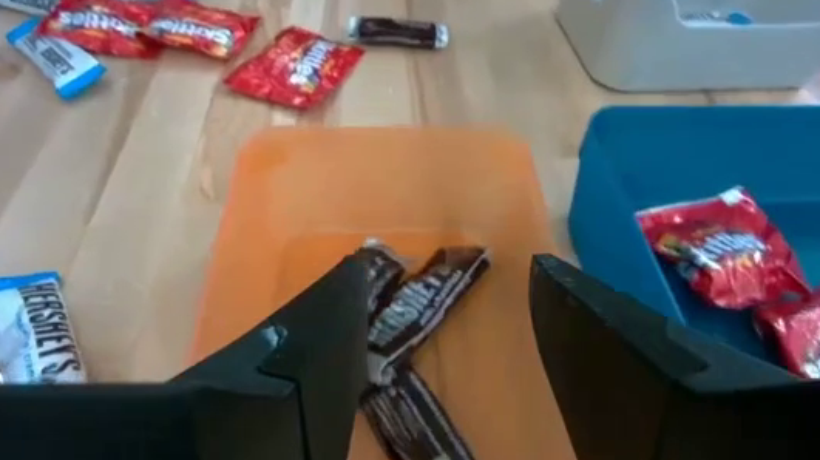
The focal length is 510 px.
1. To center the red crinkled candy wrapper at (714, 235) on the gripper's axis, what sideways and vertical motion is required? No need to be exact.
14 centimetres right, 5 centimetres down
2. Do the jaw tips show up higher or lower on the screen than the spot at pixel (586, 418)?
higher
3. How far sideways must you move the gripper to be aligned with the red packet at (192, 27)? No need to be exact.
18 centimetres left
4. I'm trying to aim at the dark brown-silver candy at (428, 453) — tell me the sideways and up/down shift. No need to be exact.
1 centimetre left, 10 centimetres down
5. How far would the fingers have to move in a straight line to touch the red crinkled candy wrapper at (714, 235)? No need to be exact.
21 centimetres
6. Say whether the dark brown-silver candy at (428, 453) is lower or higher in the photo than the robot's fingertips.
lower
